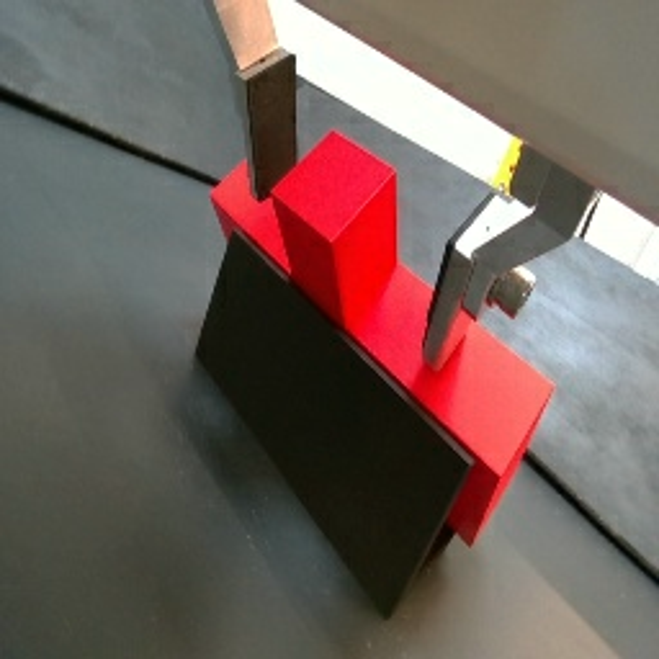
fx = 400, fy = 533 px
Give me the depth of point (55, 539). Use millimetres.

I'd estimate 96 millimetres.

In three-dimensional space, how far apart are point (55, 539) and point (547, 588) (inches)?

That's roughly 8.1 inches.

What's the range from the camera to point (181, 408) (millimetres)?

Roughly 155 millimetres.

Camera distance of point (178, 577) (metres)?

It's about 0.105 metres away.

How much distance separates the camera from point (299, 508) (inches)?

Looks like 5.8 inches.

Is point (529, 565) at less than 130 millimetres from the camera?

Nope.

